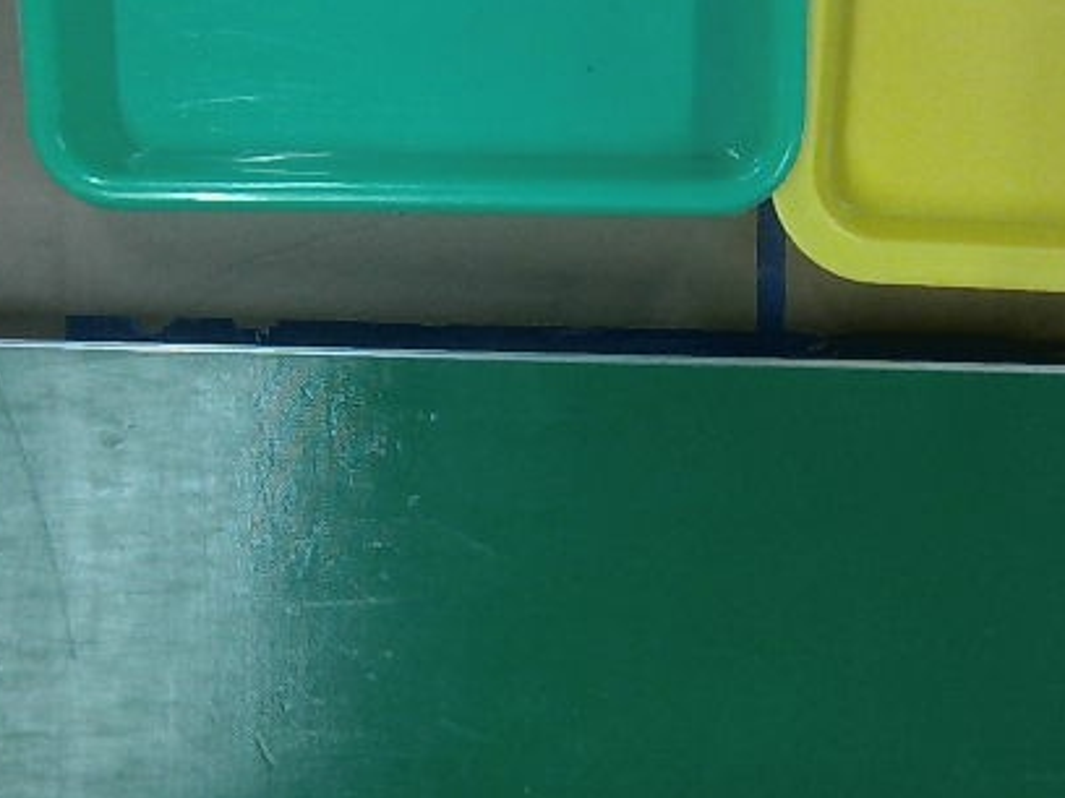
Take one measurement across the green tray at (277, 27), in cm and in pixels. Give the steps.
Physical span ≈ 24.6 cm
Edges: (24, 29), (802, 29)
Span in the image = 802 - 24 = 778 px
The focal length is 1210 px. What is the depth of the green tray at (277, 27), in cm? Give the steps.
Depth = focal length · physical span / span in the image = 1210 · 24.6 / 778 = 38.3 cm
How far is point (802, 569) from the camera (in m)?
0.373
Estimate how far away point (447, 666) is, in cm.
37.7
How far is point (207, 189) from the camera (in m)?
0.391
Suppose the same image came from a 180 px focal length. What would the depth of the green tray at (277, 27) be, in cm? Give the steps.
Depth = focal length · physical span / span in the image = 180 · 24.6 / 778 = 5.7 cm
